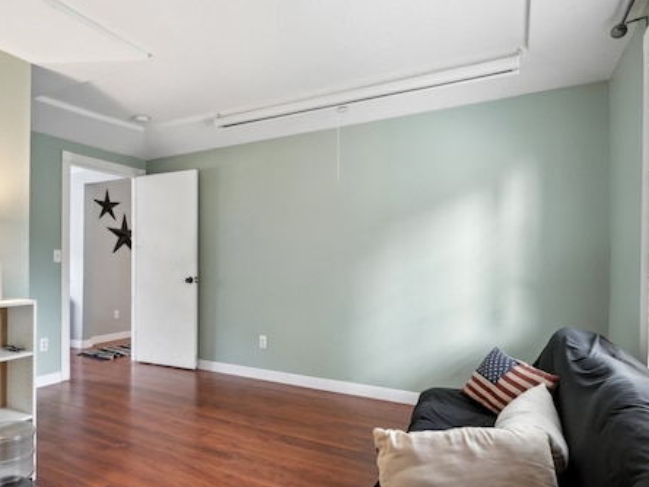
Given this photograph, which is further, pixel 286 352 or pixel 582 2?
pixel 286 352

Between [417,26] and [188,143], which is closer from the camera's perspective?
[417,26]

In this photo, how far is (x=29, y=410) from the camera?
6.93ft

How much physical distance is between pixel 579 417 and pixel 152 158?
4.56m

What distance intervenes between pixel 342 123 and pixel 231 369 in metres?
2.63

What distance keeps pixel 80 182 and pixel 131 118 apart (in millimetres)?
2581

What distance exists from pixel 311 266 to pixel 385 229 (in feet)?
2.50

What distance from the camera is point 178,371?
13.8 ft

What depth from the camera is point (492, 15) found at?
237 cm

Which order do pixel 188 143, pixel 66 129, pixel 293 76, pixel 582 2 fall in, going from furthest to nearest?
pixel 188 143, pixel 66 129, pixel 293 76, pixel 582 2

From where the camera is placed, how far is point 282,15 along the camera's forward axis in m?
2.26

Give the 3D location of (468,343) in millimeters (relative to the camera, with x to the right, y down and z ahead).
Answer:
(1076, 762, 3258)

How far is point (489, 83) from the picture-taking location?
3.11 metres

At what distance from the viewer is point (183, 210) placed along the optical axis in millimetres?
4326

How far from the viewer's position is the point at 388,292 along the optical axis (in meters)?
3.53

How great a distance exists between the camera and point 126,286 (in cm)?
605

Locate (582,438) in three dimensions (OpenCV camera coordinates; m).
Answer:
(0.73, 0.56, 1.25)

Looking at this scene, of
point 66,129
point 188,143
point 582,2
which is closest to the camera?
point 582,2

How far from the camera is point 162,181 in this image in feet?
14.5

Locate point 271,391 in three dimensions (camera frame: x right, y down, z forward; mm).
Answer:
(-481, 1328, 3666)

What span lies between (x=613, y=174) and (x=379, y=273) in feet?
5.55

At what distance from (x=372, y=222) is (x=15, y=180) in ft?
8.48

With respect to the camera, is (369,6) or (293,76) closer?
(369,6)
